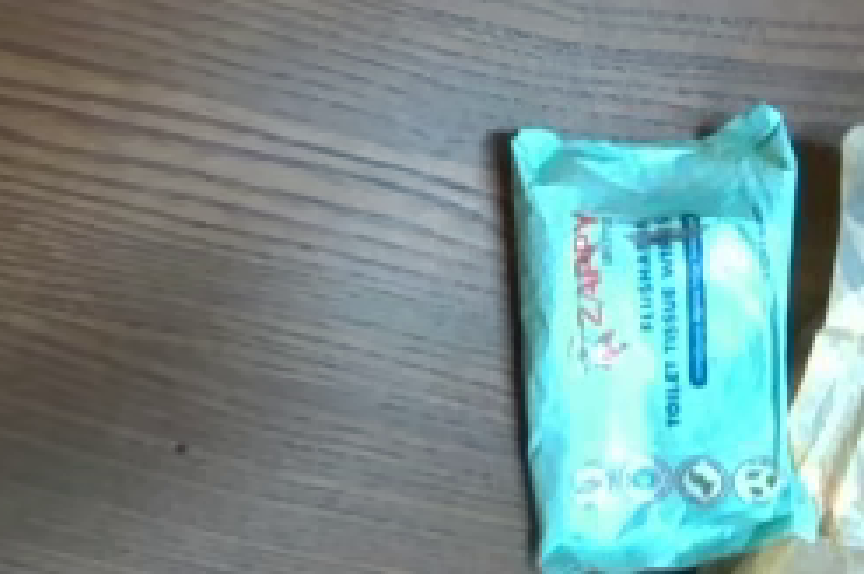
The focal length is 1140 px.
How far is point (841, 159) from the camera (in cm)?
33.5
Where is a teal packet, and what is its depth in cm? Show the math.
Position in the image: (655, 218)
Endpoints: (652, 144), (677, 563)
Apparent span = √((677 − 652)² + (563 − 144)²) = 420 px
Physical span ≈ 11.8 cm
Depth = focal length × physical span / apparent span = 1140 × 11.8 / 420 = 32.0 cm
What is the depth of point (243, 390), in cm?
32.4
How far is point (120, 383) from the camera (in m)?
0.32
